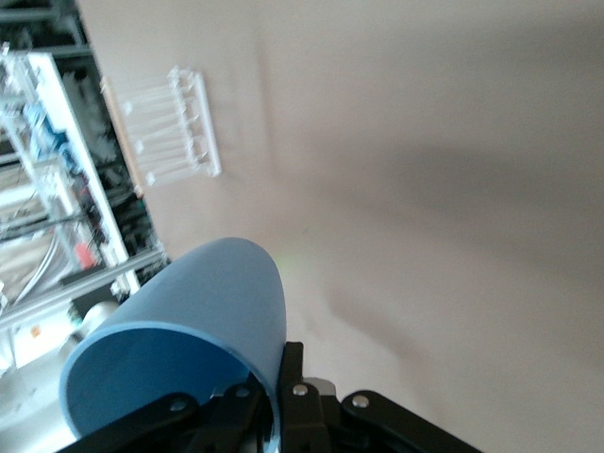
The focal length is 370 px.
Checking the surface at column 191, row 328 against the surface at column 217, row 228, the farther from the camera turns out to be the surface at column 217, row 228.
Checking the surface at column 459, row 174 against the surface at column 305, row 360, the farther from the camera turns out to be the surface at column 305, row 360.
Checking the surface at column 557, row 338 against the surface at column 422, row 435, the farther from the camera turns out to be the surface at column 557, row 338.
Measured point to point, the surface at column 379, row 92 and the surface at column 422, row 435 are 0.44 meters apart.
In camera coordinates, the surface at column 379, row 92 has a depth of 0.47 meters.
